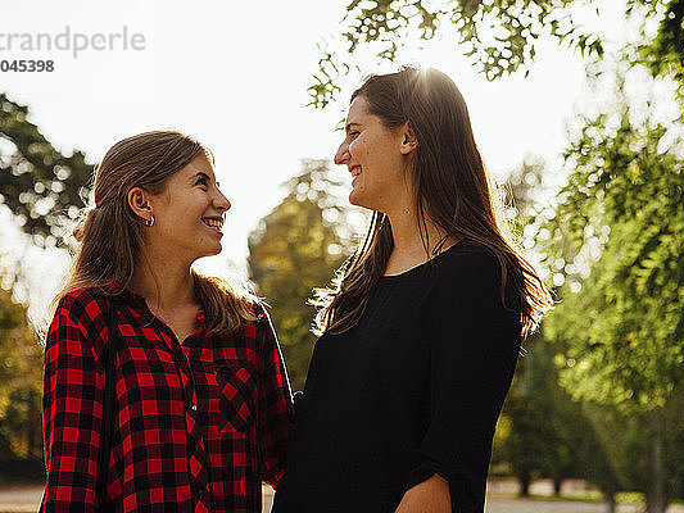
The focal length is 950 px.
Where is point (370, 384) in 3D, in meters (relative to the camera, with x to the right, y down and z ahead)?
(0.07, 0.33, 2.50)

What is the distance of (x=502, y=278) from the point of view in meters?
2.32

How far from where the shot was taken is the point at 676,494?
28.4m

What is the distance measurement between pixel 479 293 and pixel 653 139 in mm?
4683

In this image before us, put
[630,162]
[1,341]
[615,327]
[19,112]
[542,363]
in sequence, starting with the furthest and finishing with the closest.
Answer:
[542,363]
[1,341]
[19,112]
[615,327]
[630,162]

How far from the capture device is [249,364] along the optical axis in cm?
299

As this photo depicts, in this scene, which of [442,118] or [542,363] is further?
[542,363]

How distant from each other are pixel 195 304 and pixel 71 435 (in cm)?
67

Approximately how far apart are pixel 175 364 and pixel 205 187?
592mm

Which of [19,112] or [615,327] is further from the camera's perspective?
[19,112]

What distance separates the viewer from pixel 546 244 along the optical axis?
19.1ft

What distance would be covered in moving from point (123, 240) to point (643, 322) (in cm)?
612

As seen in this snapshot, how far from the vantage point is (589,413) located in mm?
23472

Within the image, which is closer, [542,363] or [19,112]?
[19,112]

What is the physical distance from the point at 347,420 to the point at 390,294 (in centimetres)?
37

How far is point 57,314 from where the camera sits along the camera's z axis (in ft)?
8.80

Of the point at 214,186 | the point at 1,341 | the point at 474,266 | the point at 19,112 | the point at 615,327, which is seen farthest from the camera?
the point at 1,341

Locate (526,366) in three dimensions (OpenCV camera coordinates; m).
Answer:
(5.41, 3.21, 27.90)

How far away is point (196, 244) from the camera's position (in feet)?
9.74

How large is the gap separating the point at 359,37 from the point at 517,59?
71 cm

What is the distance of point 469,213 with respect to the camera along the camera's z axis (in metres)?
2.57

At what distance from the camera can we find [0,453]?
99.3ft

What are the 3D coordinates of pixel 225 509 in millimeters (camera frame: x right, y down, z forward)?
(-341, 740, 2784)
